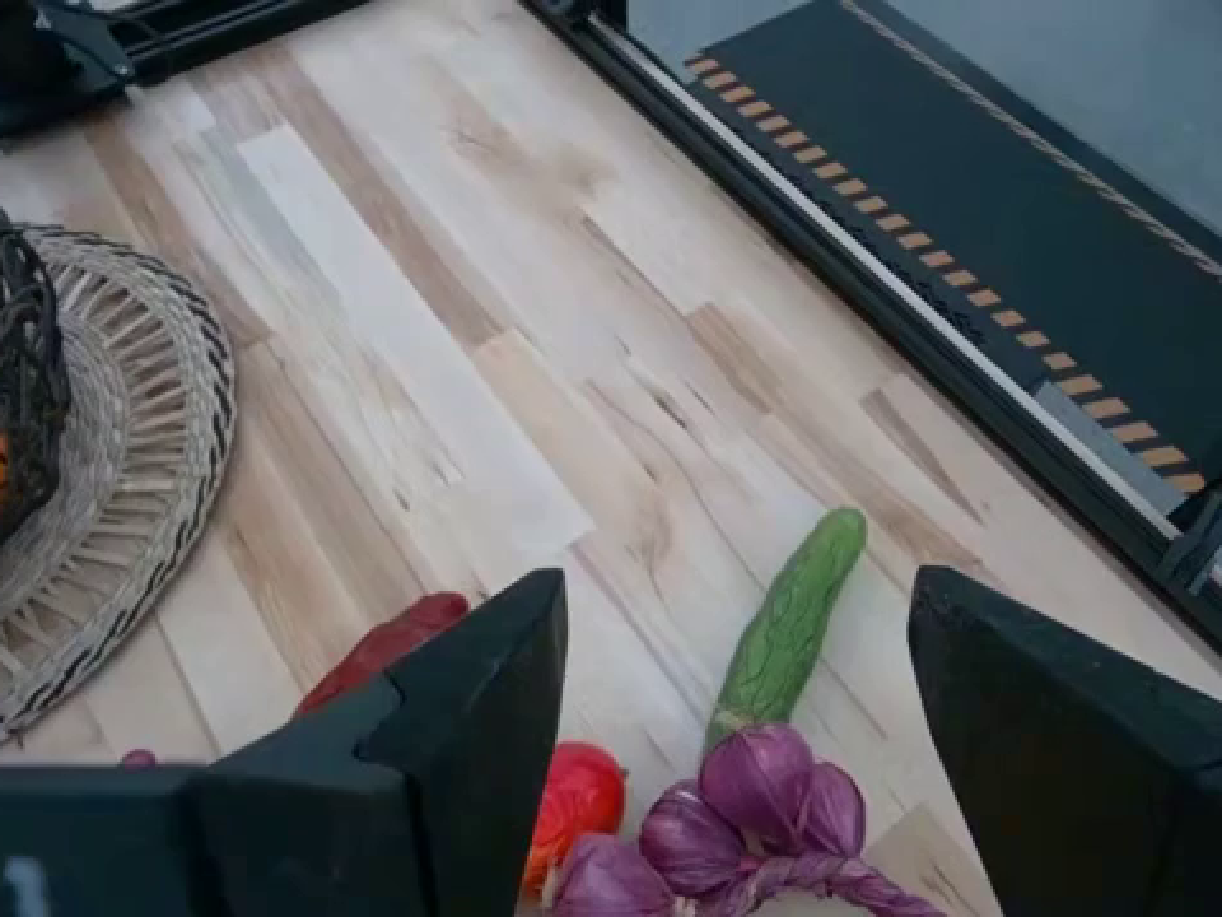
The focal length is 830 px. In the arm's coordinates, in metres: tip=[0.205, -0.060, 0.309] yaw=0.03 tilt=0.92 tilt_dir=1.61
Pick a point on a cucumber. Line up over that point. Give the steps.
Cucumber: pixel (775, 653)
Spot straight below the gripper: (704, 872)
Error right in the picture: about 0.037 m
Error up in the picture: about 0.101 m
Picture right, in the arm's axes = (cos(yaw), sin(yaw)) = (cos(0.03), sin(0.03)) = (1.000, 0.030)
Picture up, in the arm's axes = (-sin(yaw), cos(yaw)) = (-0.030, 1.000)
Move = error right * picture right + error up * picture up = 0.037 * (1.000, 0.030) + 0.101 * (-0.030, 1.000) = (0.034, 0.102) m
Target = tip + move = (0.205, -0.060) + (0.034, 0.102) = (0.239, 0.042) m
Distance to move = sqrt(0.034^2 + 0.102^2) = 0.108 m
Lined up before the move (within 0.02 m)? 0.108 >= 0.02, so no
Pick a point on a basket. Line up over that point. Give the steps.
Basket: pixel (19, 380)
Spot straight below the gripper: (704, 872)
Error right in the picture: about -0.323 m
Error up in the picture: about 0.202 m
Picture right, in the arm's axes = (cos(yaw), sin(yaw)) = (cos(0.03), sin(0.03)) = (1.000, 0.030)
Picture up, in the arm's axes = (-sin(yaw), cos(yaw)) = (-0.030, 1.000)
Move = error right * picture right + error up * picture up = -0.323 * (1.000, 0.030) + 0.202 * (-0.030, 1.000) = (-0.329, 0.192) m
Target = tip + move = (0.205, -0.060) + (-0.329, 0.192) = (-0.124, 0.132) m
Distance to move = sqrt((-0.329)^2 + 0.192^2) = 0.381 m
Lined up before the move (within 0.02 m)? 0.381 >= 0.02, so no
